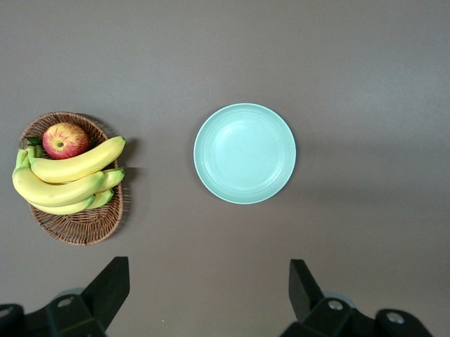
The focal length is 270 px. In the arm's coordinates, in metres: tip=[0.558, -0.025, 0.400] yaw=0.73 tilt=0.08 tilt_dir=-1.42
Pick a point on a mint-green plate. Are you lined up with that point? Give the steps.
Mint-green plate: at (244, 147)
Spot straight below the gripper: (231, 171)
Offset right in the picture ≈ 0.027 m
Offset up in the picture ≈ 0.048 m
Picture right, in the arm's axes = (cos(yaw), sin(yaw)) = (cos(0.73), sin(0.73)) = (0.745, 0.667)
Picture up, in the arm's axes = (-sin(yaw), cos(yaw)) = (-0.667, 0.745)
Move = offset right × picture right + offset up × picture up = 0.027 × (0.745, 0.667) + 0.048 × (-0.667, 0.745) = (-0.012, 0.054) m
Goal = tip + move = (0.558, -0.025) + (-0.012, 0.054) = (0.546, 0.029) m
Distance to move = √((-0.012)² + 0.054²) = 0.055 m
Lined up (within 0.02 m)? 0.055 ≥ 0.02, so no
